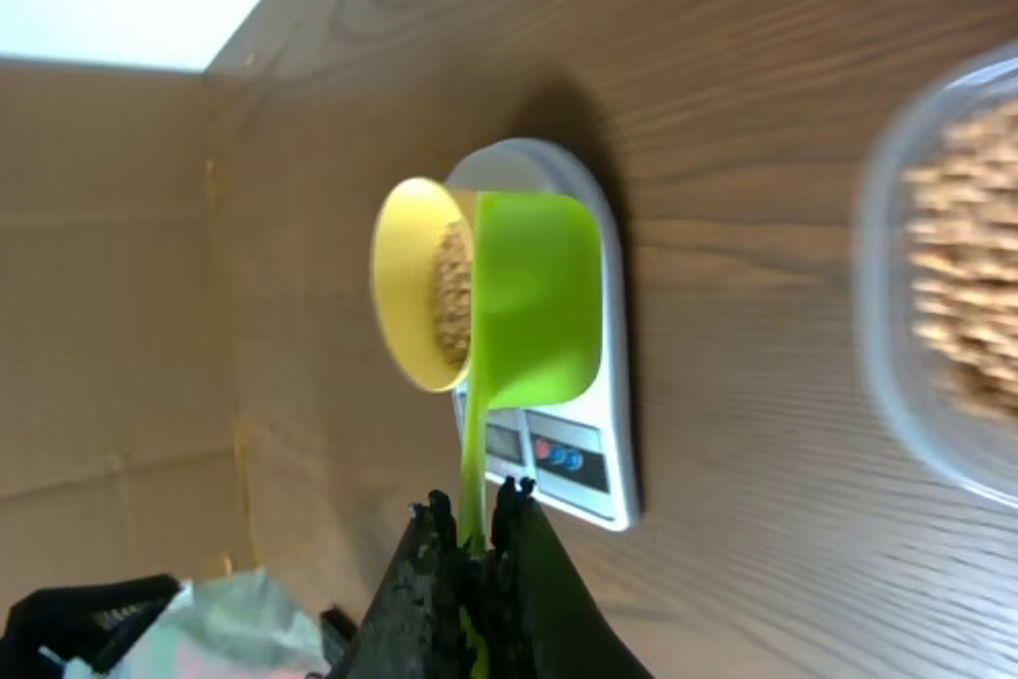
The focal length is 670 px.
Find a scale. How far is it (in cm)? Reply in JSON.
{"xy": [562, 445], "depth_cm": 38.9}
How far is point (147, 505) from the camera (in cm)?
104.0
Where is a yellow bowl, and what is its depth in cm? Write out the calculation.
Position in the image: (408, 245)
Opposite edges: (417, 383), (424, 179)
Size in pixels = √((424 - 417)² + (383 - 179)²) = 204 px
Physical size ≈ 11.9 cm
Distance = focal length · physical size / size in pixels = 670 · 11.9 / 204 = 39.1 cm
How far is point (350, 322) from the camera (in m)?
0.67
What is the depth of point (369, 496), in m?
0.69
